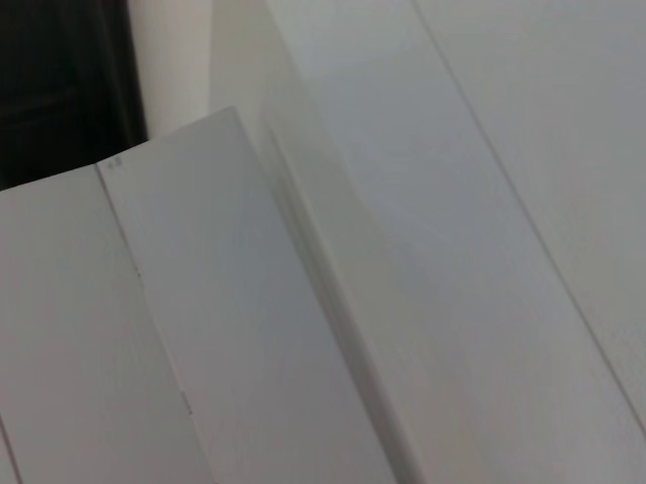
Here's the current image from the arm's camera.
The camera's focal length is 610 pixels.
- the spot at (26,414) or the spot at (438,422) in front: the spot at (438,422)
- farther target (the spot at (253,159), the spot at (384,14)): the spot at (253,159)
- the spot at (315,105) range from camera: 107.0cm
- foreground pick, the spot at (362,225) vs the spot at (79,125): the spot at (362,225)
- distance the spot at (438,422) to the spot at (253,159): 76.7cm
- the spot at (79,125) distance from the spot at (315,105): 337.4cm
